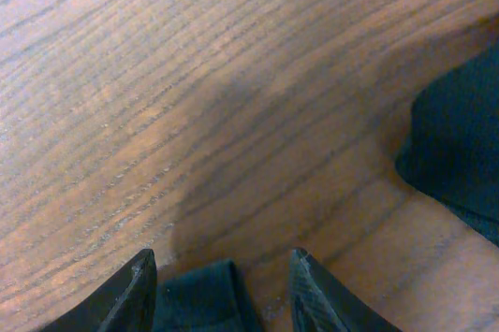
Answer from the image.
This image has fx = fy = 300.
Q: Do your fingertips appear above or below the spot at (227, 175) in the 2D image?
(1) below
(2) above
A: (1)
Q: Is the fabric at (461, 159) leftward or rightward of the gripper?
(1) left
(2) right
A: (2)
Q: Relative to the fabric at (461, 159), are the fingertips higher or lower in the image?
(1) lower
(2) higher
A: (1)
